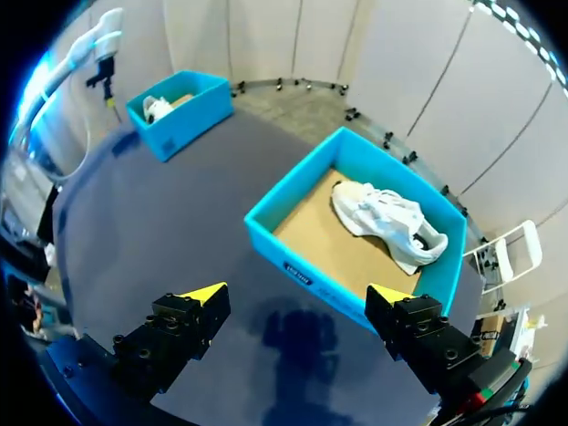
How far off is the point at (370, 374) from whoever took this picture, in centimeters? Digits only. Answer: 26.6
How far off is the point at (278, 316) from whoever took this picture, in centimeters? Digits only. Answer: 33.3
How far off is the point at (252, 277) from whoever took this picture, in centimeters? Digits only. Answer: 36.8
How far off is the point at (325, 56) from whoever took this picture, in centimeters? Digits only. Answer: 182.1
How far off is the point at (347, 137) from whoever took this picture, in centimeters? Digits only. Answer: 39.6
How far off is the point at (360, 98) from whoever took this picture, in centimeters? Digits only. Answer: 174.4
